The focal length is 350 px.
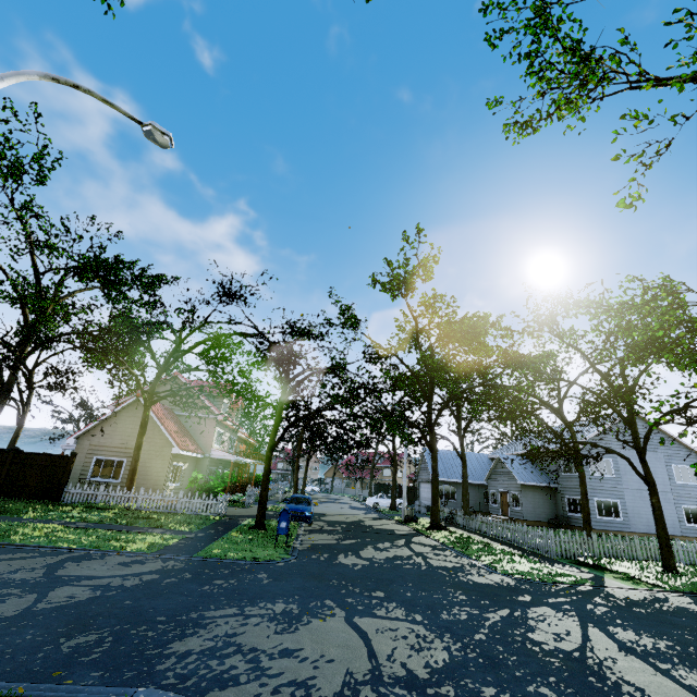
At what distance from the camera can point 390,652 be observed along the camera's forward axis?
5.50 meters

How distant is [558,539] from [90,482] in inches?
963

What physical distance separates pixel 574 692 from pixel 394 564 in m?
7.47

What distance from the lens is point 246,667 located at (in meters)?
4.75

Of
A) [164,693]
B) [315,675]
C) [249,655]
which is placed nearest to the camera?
[164,693]

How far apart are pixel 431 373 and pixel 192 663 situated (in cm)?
2015

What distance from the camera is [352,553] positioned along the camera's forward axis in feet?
42.3

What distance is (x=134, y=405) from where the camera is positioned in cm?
2330

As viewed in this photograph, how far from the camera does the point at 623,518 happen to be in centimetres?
2594

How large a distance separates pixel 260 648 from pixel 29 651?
305 centimetres

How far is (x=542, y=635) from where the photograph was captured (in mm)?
6723

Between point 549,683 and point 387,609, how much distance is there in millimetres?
3268

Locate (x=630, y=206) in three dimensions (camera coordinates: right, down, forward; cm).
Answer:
(628, -317, 777)

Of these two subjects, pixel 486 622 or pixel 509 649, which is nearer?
pixel 509 649

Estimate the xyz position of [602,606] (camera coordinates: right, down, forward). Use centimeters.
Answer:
(656, 664, 898)

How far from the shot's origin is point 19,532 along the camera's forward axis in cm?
1144

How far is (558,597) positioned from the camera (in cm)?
944

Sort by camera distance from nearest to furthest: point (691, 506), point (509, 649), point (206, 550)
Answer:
point (509, 649), point (206, 550), point (691, 506)

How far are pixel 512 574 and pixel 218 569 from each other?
31.1 ft

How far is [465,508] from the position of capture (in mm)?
28891

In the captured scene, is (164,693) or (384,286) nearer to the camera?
(164,693)

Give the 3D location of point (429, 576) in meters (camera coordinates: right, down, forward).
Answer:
(2.44, 6.86, 10.48)

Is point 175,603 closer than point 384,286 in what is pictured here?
Yes
